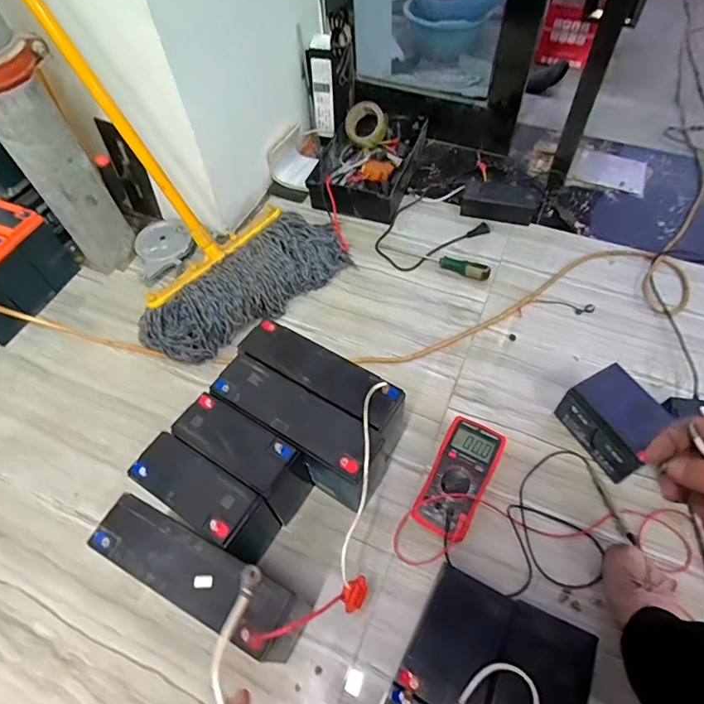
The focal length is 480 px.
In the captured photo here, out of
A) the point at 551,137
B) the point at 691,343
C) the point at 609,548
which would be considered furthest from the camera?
the point at 551,137

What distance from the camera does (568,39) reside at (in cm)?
166.6

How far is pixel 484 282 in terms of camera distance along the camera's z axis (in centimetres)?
99.8

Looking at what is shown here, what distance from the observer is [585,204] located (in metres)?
1.08

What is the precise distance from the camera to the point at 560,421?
32.28 inches

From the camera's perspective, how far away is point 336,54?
1.12m

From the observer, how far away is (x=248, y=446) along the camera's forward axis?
0.66 metres

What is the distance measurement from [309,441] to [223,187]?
76.3 centimetres

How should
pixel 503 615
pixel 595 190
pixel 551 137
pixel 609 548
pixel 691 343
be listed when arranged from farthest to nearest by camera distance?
pixel 551 137, pixel 595 190, pixel 691 343, pixel 609 548, pixel 503 615

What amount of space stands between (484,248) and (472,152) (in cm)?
32.7

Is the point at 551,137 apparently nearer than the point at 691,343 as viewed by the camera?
No

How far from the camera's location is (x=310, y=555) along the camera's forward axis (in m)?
0.74

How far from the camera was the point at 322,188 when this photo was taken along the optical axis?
1093mm

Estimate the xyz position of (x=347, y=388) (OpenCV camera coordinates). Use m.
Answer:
(-0.007, 0.053, 0.699)

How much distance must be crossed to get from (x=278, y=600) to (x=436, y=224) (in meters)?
0.84

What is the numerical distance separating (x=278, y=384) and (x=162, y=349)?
0.34 meters

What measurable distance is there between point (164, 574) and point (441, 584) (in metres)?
0.34

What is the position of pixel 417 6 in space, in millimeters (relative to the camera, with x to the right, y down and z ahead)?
(252, -1322, 1809)

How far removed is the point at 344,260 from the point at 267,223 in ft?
0.60

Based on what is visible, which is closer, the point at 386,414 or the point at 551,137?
the point at 386,414

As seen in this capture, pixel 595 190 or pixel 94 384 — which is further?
pixel 595 190

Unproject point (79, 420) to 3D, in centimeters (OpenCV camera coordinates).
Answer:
(-49.8, 12.4, 88.7)

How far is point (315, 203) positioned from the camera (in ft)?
3.71
